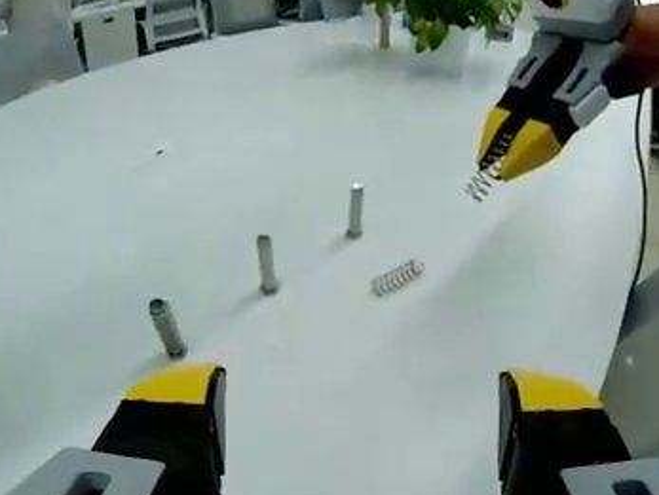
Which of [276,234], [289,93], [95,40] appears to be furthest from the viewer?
[95,40]

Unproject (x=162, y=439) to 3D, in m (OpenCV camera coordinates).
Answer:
(-0.035, 0.040, 0.071)

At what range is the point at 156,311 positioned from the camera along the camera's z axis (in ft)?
0.830

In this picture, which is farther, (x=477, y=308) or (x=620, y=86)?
(x=477, y=308)

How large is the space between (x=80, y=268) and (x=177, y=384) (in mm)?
333

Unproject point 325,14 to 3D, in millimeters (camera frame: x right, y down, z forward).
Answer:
(-33, -935, 1425)

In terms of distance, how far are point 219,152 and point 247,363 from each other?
0.332 m

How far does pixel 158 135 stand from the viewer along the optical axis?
0.569 metres

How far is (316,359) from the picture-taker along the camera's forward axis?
0.294m

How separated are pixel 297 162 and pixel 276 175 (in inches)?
1.65

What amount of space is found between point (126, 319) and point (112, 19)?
2810 mm

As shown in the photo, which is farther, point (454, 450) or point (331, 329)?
point (331, 329)

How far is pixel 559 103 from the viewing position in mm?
223

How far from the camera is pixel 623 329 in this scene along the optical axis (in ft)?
1.052

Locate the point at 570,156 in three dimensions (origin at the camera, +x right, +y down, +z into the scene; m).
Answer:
(0.391, -0.139, 0.555)

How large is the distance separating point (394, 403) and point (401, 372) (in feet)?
0.088

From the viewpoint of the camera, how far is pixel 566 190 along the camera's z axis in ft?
1.561

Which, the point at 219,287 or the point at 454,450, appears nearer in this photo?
the point at 454,450

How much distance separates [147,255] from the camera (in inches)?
14.61

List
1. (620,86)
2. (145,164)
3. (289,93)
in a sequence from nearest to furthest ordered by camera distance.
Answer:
(620,86) < (145,164) < (289,93)

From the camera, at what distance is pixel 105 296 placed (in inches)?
12.87

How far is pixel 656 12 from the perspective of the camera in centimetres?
18.6

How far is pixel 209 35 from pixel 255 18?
0.634 meters
